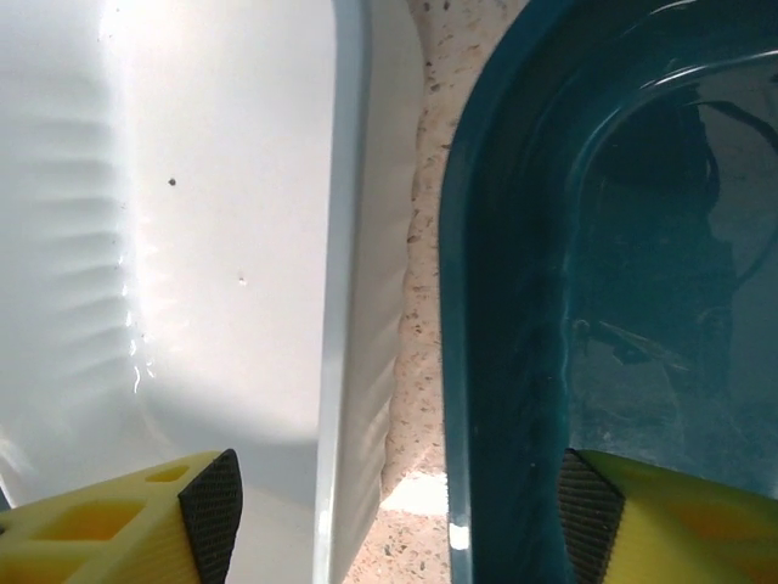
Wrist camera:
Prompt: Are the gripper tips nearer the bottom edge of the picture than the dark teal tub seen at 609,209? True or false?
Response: True.

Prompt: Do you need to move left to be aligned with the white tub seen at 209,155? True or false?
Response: True

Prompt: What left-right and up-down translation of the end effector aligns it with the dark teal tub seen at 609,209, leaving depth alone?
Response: Adjust 2.3in right and 1.4in up.

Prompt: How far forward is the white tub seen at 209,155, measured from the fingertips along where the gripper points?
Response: About 4.7in along the axis.

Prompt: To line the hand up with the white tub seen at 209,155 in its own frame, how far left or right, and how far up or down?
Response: Move 2.8in left and 1.6in up.

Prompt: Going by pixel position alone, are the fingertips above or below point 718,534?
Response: The fingertips appear above point 718,534 in the frame.

